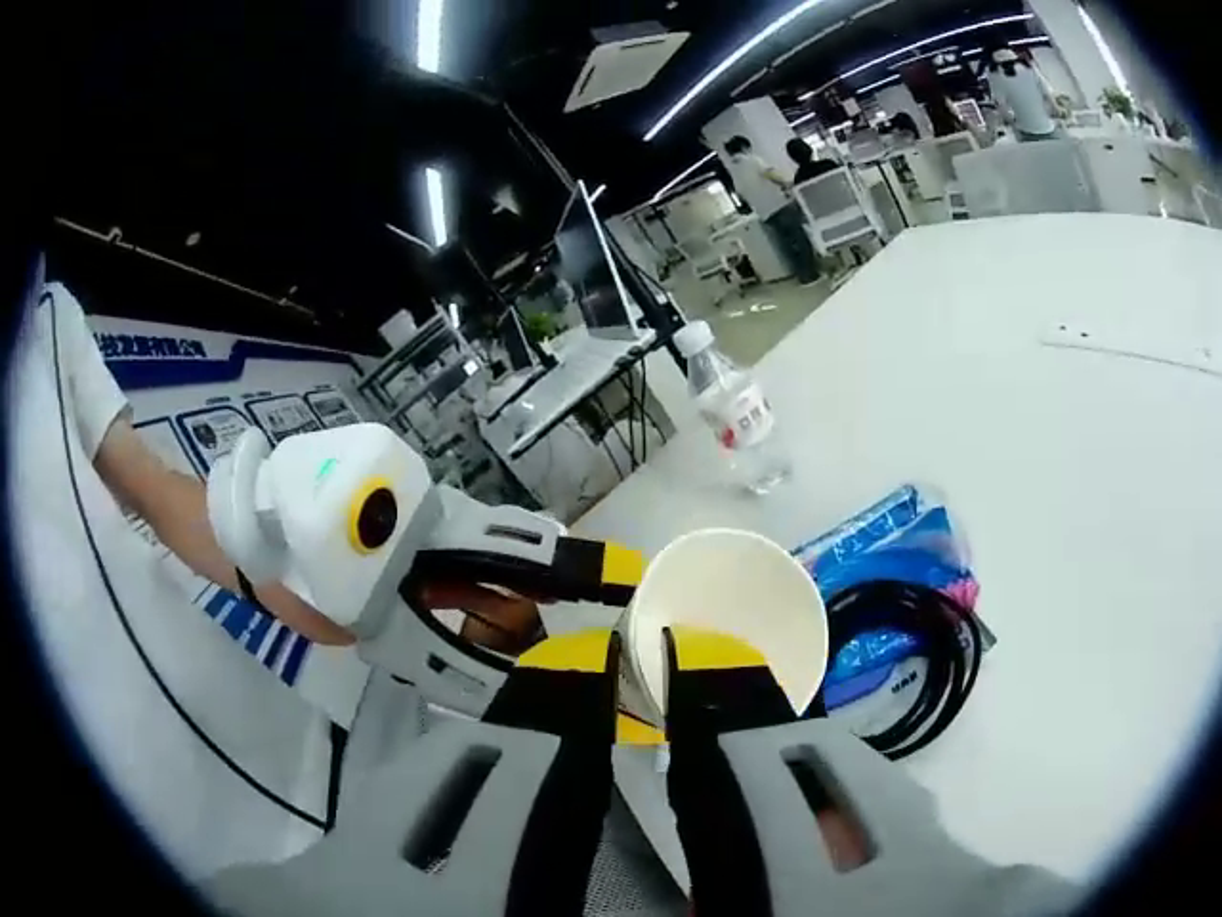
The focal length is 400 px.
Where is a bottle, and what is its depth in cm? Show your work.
Position in the image: (732, 402)
Edges: (706, 420), (761, 389)
Apparent size = sqrt((761 - 706)**2 + (420 - 389)**2) = 63 px
Real size ~ 5.6 cm
Depth = focal length * real size / apparent size = 400 * 5.6 / 63 = 35.6 cm
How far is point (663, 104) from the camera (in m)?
3.287
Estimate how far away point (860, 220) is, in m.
2.063
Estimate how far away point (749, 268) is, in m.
3.944
